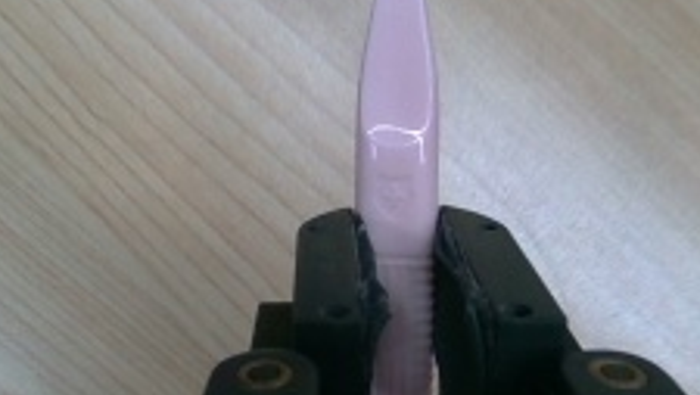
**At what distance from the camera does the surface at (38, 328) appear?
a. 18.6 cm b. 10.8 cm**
a.

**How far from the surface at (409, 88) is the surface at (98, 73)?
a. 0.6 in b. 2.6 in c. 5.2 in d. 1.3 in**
c.

